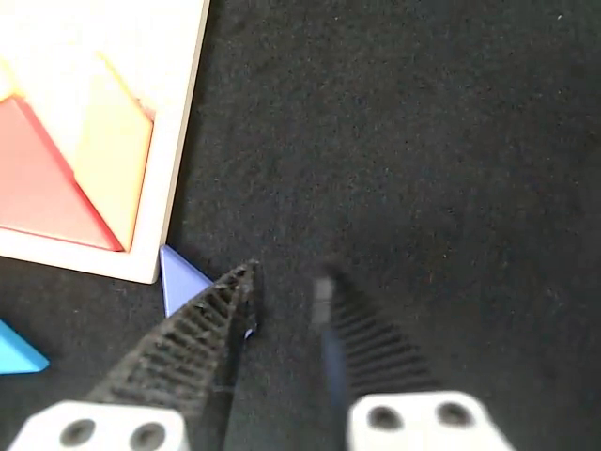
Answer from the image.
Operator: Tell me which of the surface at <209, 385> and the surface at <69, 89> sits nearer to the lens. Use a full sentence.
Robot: Comparing how far the surface at <209, 385> and the surface at <69, 89> are from the camera, the nearer is the surface at <209, 385>.
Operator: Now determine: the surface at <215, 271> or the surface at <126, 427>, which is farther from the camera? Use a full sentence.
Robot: Between the surface at <215, 271> and the surface at <126, 427>, the object deeper in the scene is the surface at <215, 271>.
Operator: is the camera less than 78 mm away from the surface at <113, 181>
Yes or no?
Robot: No
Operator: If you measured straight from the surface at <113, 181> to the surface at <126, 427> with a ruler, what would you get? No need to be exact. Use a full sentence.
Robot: The surface at <113, 181> and the surface at <126, 427> sit about 111 mm from each other.
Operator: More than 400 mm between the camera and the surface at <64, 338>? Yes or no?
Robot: No
